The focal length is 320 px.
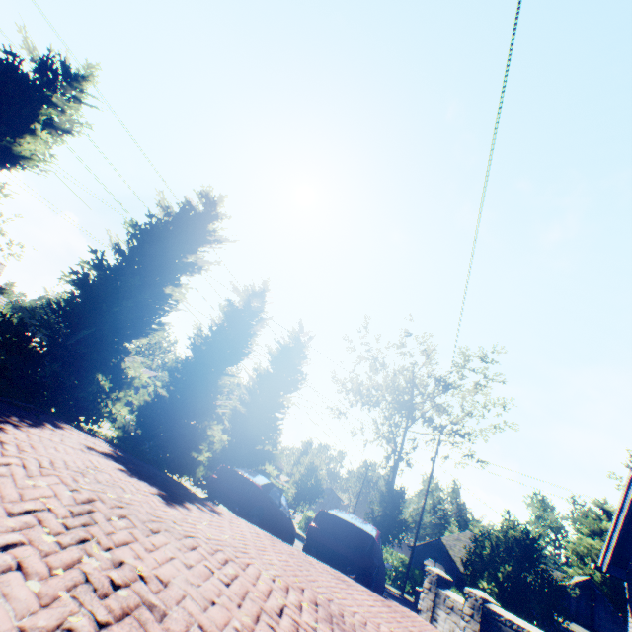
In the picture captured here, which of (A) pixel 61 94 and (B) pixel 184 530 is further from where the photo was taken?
(A) pixel 61 94

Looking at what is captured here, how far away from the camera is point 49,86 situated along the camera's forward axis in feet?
29.1

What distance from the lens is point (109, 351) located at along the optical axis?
1060 cm

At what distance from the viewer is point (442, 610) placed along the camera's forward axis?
6.44 meters

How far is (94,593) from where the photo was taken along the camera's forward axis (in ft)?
6.60

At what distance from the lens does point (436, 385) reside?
31766 mm

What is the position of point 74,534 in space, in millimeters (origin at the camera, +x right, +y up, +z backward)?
(-1940, -1758, -2539)

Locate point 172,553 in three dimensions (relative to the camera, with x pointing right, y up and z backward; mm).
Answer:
(-1421, -2349, -3125)

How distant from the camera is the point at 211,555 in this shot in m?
3.59

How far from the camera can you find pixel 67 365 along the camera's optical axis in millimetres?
9625

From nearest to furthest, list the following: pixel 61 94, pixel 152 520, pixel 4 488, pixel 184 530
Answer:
1. pixel 4 488
2. pixel 152 520
3. pixel 184 530
4. pixel 61 94

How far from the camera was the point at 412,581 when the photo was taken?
26.0 meters

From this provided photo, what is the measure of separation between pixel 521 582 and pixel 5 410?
19.8 m

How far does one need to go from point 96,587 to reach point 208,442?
13.0m

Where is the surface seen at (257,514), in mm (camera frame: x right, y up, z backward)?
(-1922, -6508, -10336)

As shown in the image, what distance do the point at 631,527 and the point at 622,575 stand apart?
1683 millimetres

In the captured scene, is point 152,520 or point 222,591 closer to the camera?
point 222,591

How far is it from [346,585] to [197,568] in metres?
4.14

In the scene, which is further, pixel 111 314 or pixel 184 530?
pixel 111 314

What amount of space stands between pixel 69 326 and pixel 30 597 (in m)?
10.8

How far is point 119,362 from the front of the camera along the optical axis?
1160cm

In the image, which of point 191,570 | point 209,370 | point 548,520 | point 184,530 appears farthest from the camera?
point 548,520

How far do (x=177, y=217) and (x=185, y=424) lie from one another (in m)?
9.36
